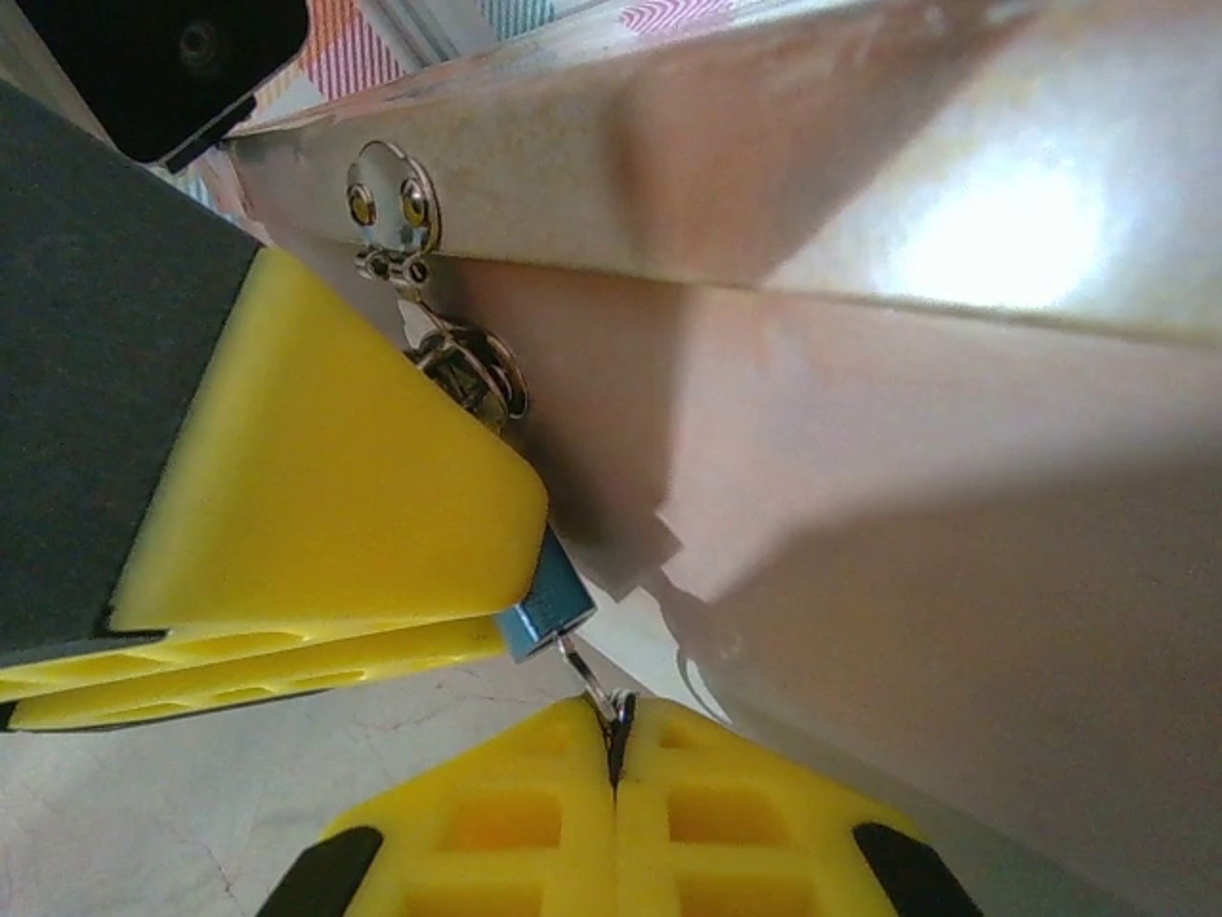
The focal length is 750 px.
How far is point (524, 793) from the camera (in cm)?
7.1
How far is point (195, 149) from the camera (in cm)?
13.3
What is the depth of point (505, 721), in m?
0.212
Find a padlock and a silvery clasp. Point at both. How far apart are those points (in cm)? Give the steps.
Padlock: pixel (547, 604), depth ≈ 8.9 cm
Silvery clasp: pixel (464, 369), depth ≈ 10.1 cm
Difference across the image ≈ 3.2 cm
Depth difference = 10.1 − 8.9 = 1.2 cm
Total distance = √(difference across the image² + depth difference²) = √(3.2² + 1.2²) = 3.4 cm
